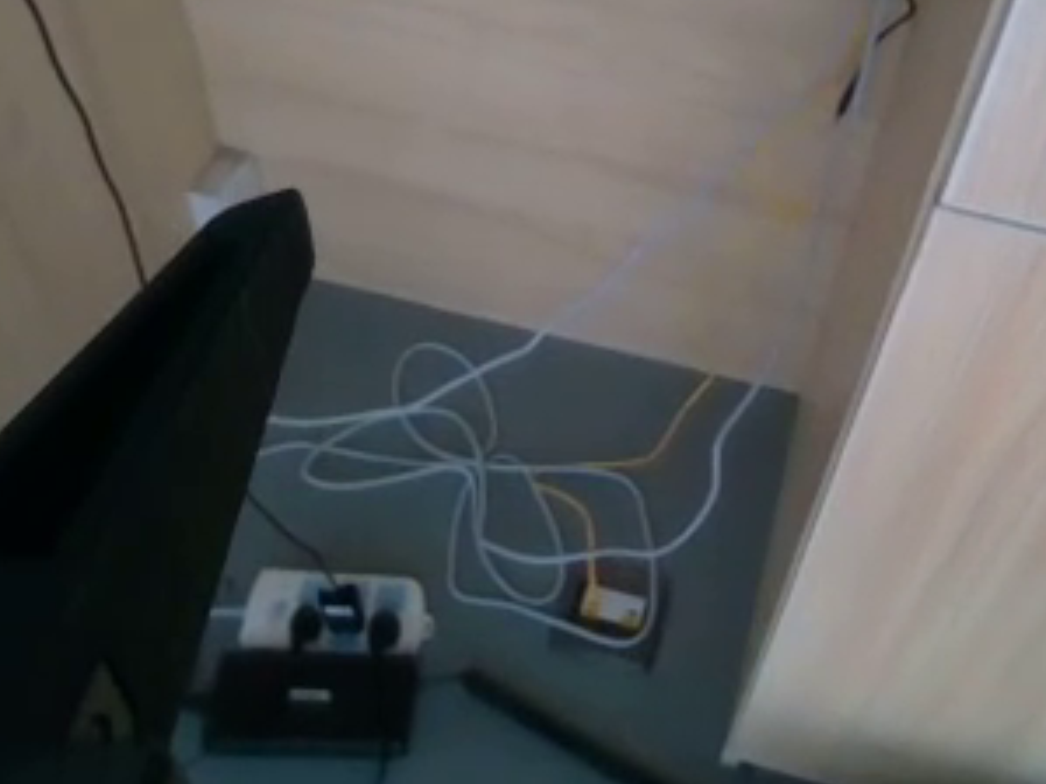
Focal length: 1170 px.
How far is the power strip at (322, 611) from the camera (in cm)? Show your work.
Physical size ≈ 19.1 cm
Endpoints: (244, 607), (433, 618)
Size in the image = √((433 - 244)² + (618 - 607)²) = 189 px
Depth = focal length × physical size / size in the image = 1170 × 19.1 / 189 = 118.2 cm
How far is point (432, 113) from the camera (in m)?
1.224
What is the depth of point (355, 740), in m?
1.120
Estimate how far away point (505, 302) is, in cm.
142.0
